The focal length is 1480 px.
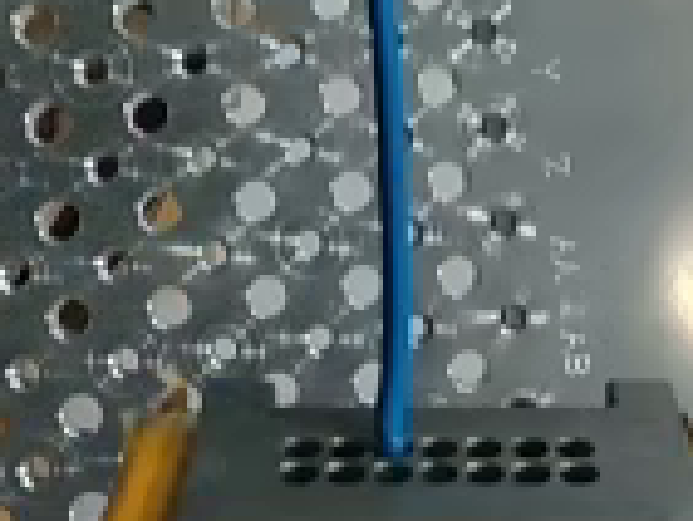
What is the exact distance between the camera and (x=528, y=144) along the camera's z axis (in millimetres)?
305

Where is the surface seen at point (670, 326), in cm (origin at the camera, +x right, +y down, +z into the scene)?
(6.8, 1.4, 30.7)

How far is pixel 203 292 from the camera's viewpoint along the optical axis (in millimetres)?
302

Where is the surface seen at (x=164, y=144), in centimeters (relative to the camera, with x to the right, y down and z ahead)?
(-3.7, -2.3, 30.2)

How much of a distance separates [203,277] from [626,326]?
8.8 cm

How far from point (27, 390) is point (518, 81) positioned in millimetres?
118

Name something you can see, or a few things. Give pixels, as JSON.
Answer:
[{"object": "black connector", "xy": [444, 484]}, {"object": "blue cable", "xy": [380, 22]}]

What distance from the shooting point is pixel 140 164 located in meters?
0.302

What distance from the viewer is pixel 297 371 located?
30.3 cm

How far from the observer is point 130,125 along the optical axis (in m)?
0.302

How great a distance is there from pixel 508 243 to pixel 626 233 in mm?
25

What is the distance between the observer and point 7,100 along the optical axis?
0.300m

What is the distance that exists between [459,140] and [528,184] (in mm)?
17

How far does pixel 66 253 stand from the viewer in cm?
30.1

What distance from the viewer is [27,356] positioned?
0.989 feet
